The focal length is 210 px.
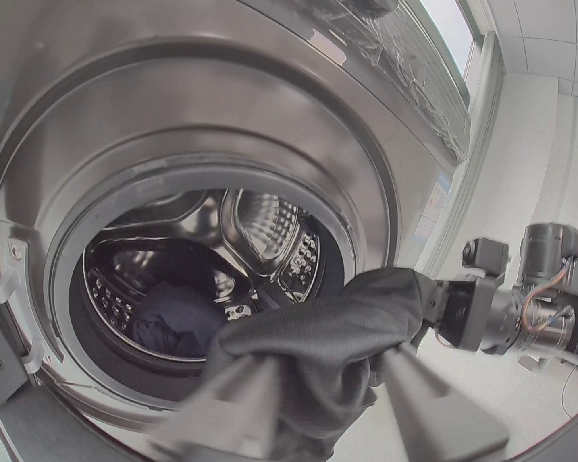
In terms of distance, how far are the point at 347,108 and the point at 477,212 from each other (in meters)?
2.26

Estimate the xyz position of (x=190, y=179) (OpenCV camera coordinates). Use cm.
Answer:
(-6.1, -3.1, 12.3)

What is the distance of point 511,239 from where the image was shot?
4.172ft

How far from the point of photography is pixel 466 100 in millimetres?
1243

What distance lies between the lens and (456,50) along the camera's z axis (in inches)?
41.21

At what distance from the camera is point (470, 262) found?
0.434 feet

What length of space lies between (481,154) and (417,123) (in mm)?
2139

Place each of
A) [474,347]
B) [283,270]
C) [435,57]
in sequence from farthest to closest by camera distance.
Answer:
1. [283,270]
2. [435,57]
3. [474,347]

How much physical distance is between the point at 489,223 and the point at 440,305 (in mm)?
2190

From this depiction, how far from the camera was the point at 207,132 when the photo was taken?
0.12m

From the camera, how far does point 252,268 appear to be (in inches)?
20.97

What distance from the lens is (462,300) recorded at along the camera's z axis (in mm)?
121

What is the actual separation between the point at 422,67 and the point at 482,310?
224 mm

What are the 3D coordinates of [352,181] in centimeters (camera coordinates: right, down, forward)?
(5.7, -4.5, 17.9)

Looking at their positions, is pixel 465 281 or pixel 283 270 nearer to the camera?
pixel 465 281

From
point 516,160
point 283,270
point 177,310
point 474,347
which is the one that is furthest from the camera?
point 516,160

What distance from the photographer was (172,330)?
31.2 cm

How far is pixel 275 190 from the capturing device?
5.98 inches

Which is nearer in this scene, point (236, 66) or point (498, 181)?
point (236, 66)

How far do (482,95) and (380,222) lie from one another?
211.6 centimetres

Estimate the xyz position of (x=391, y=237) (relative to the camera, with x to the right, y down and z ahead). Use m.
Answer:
(0.124, 0.008, 0.235)

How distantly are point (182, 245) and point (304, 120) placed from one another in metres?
0.40

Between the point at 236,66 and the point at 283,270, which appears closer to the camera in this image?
the point at 236,66
